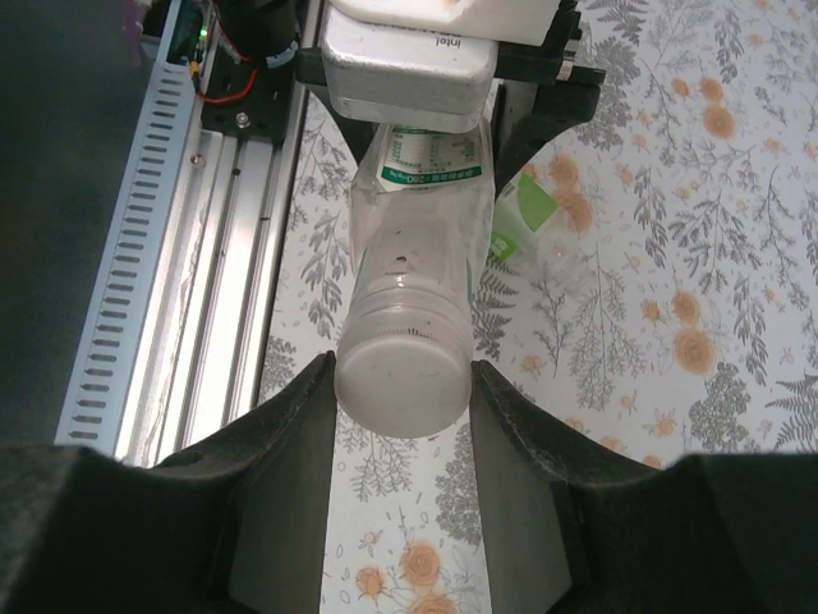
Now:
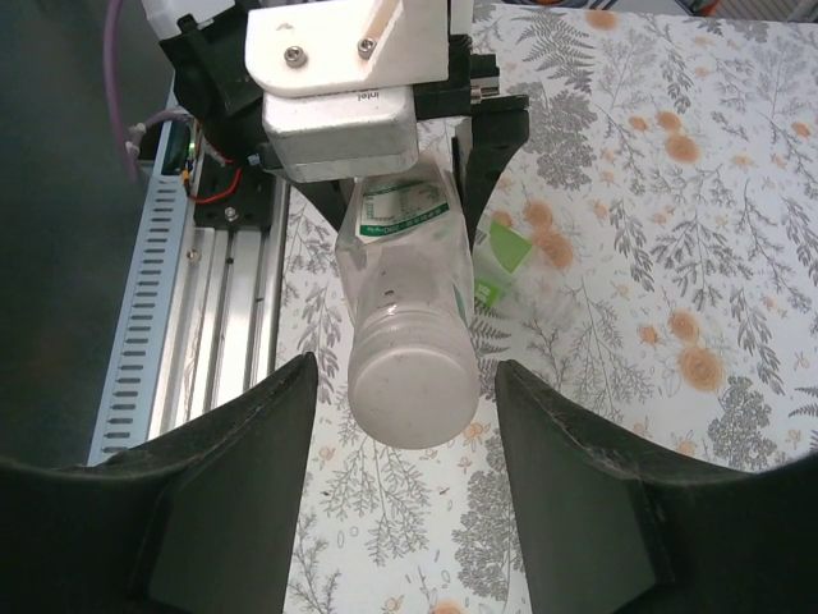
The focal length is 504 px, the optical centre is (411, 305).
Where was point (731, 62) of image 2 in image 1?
[787, 33]
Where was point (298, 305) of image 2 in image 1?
[306, 230]
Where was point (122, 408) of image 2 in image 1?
[112, 315]
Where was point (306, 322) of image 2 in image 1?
[312, 251]
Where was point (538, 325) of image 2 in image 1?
[547, 286]
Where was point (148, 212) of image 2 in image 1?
[150, 104]
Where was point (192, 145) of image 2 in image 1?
[204, 32]
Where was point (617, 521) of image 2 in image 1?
on the gripper
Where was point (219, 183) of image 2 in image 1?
[231, 83]
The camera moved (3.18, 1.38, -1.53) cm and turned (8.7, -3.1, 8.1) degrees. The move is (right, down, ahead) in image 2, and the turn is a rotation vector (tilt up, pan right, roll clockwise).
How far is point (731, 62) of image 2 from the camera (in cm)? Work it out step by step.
Same point in image 1: (787, 33)
Lens distortion: small
With the camera's turn undone = (787, 33) rotated by (-8.7, 3.1, -8.1) degrees = (765, 68)
Disparity in x = 765 − 731 = 34 px
Pixels from centre = 765 − 411 = 354 px
Depth = (focal length × move right − pixels from centre × move ahead) ÷ disparity = (504 × 3.18 − 354 × (-1.53)) ÷ 34 = (1602.72 − (-541.62)) ÷ 34 = 2144.34 ÷ 34 = 63.1 cm
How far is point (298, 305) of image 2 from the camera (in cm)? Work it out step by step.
Same point in image 1: (306, 230)
Lens distortion: small
With the camera's turn undone = (306, 230) rotated by (-8.7, 3.1, -8.1) degrees = (331, 320)
Disparity in x = 331 − 298 = 33 px
Pixels from centre = 331 − 411 = -80 px
Depth = (focal length × move right − pixels from centre × move ahead) ÷ disparity = (504 × 3.18 − (-80) × (-1.53)) ÷ 33 = (1602.72 − 122.4) ÷ 33 = 1480.32 ÷ 33 = 44.9 cm
